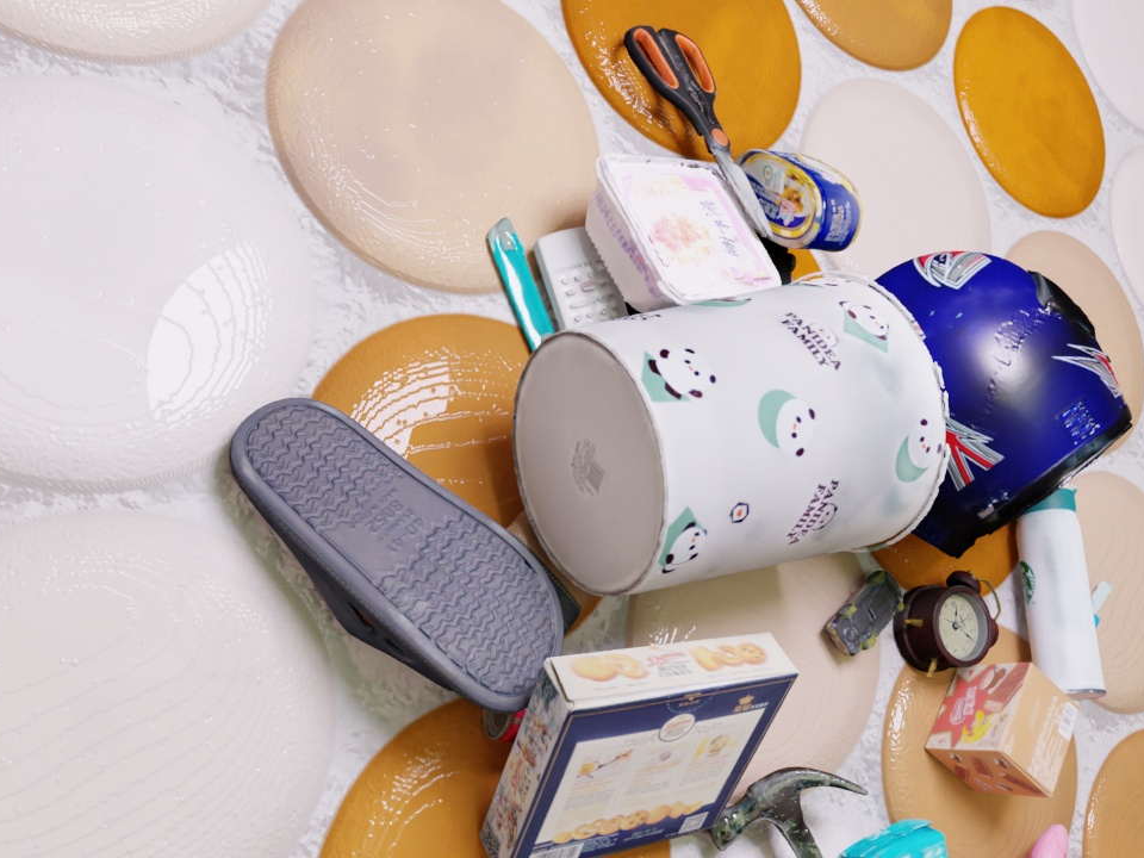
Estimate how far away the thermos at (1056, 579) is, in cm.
110.5
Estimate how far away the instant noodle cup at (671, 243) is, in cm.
90.5
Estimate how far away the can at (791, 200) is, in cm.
97.6
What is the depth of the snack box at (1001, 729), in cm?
101.3
